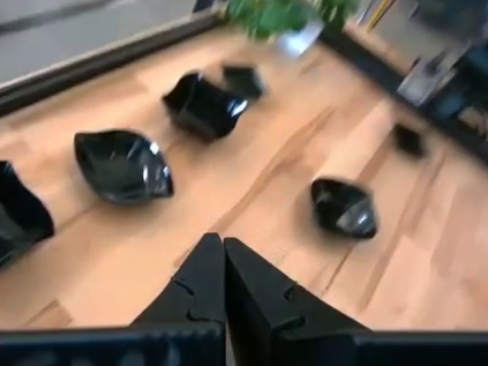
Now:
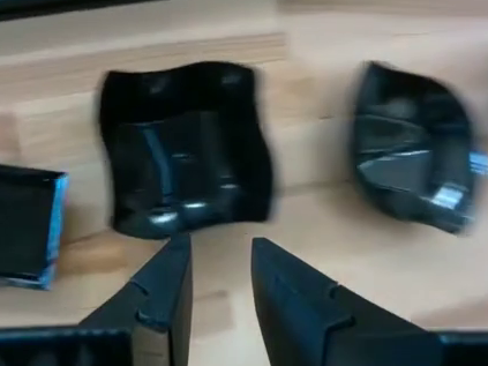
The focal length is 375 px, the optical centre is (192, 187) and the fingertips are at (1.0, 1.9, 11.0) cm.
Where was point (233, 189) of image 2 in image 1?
[28, 236]
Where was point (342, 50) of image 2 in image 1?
[61, 135]
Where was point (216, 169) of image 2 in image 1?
[10, 234]
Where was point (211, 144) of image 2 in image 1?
out of view
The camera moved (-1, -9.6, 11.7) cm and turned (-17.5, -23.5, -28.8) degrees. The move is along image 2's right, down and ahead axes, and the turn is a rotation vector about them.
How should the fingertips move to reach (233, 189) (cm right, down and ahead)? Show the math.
In image 1: (28, 236)
Lens distortion: small
Corrected for the turn = (28, 236) rotated by (17.5, 23.5, 28.8) degrees = (209, 81)
Shift in y = 81 - 189 = -108 px
Pixels from centre = 81 - 187 = -106 px
Depth = (focal length × move down - pixels from centre × move ahead) / shift = (375 × (-9.6) - (-106) × 11.7) / (-108) = (-3600 - (-1240.2)) / (-108) = -2359.8 / (-108) = 21.9 cm
Right of the camera = (x - centre x) × depth / focal length = (233 - 192) × 21.9 / 375 = 2.4 cm
Down from the camera = (y - centre y) × depth / focal length = (189 - 187) × 21.9 / 375 = 0.1 cm
Offset = (right, down, depth) - fingertips = (2.4, 0.1, 21.9) - (1.0, 1.9, 11.0) = (1.4, -1.8, 10.9) cm
Between the fingers? no
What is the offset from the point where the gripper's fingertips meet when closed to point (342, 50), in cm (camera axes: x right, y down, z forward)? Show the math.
In image 1: (61, 135)
Lens distortion: small
Corrected for the turn = (61, 135) rotated by (17.5, 23.5, 28.8) degrees = (283, -6)
Shift in x = 283 - 342 = -59 px
Pixels from centre = 283 - 192 = 91 px
Depth = (focal length × move right - pixels from centre × move ahead) / shift = (375 × (-1) - 91 × 11.7) / (-59) = (-375 - 1064.7) / (-59) = -1439.7 / (-59) = 24.4 cm
Right of the camera = (x - centre x) × depth / focal length = (342 - 192) × 24.4 / 375 = 9.8 cm
Down from the camera = (y - centre y) × depth / focal length = (50 - 187) × 24.4 / 375 = -8.9 cm
Offset = (right, down, depth) - fingertips = (9.8, -8.9, 24.4) - (1.0, 1.9, 11.0) = (8.8, -10.8, 13.4) cm
Between the fingers? no
